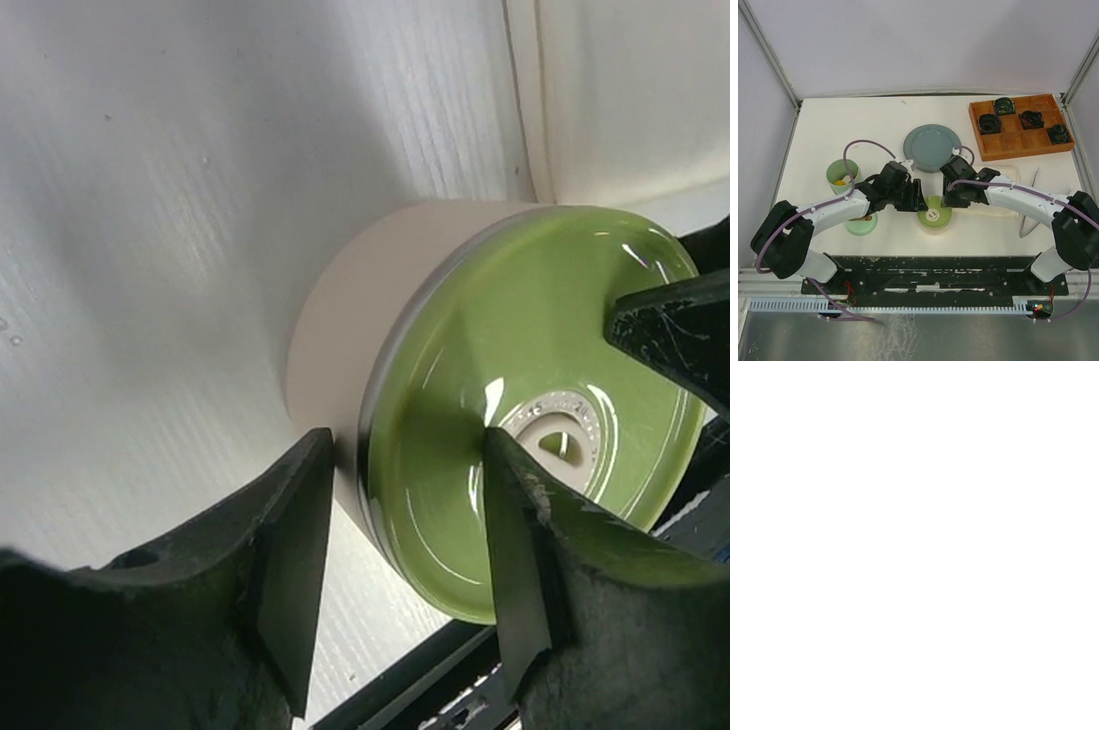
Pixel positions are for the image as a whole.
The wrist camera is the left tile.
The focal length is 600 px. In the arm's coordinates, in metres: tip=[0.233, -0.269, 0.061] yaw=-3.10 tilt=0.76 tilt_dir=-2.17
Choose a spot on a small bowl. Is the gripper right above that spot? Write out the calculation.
Small bowl: pixel (336, 304)
Going straight down, the gripper lands at: (404, 439)
Gap right in the image ≈ -0.005 m
Gap up in the image ≈ 0.030 m
Image right, in the arm's axes = (cos(yaw), sin(yaw)) = (cos(-3.10), sin(-3.10)) = (-0.999, -0.042)
Image up, in the arm's axes = (-sin(yaw), cos(yaw)) = (0.042, -0.999)
Move = gap right * image right + gap up * image up = -0.005 * (-0.999, -0.042) + 0.030 * (0.042, -0.999) = (0.006, -0.030) m
New position = tip + move = (0.233, -0.269) + (0.006, -0.030) = (0.239, -0.299) m
Distance to move = sqrt(0.006^2 + (-0.030)^2) = 0.031 m
Lined up (within 0.02 m)? 0.031 >= 0.02, so no
